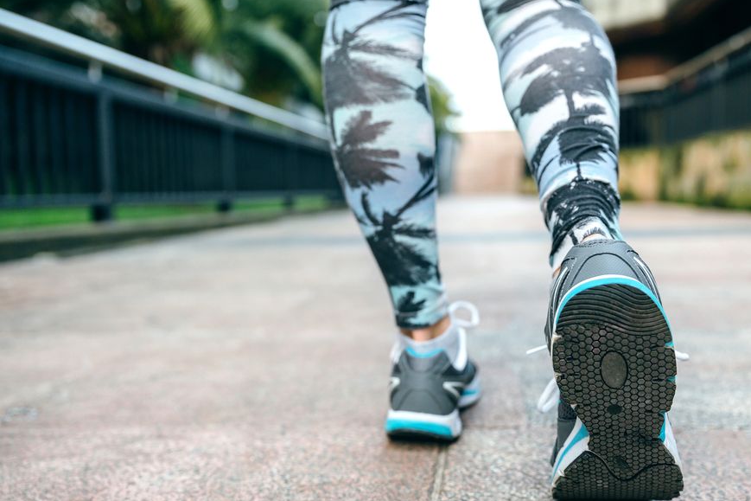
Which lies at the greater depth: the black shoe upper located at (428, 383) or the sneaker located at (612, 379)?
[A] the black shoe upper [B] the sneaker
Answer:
A
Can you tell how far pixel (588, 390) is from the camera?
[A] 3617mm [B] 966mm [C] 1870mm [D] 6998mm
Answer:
B
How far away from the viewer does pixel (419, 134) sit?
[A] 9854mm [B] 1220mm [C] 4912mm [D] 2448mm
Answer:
B
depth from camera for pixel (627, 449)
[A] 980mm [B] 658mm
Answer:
A
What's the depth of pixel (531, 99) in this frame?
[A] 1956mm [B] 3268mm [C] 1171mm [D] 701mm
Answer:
C
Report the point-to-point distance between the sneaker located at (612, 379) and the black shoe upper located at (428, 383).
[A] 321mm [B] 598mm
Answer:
A
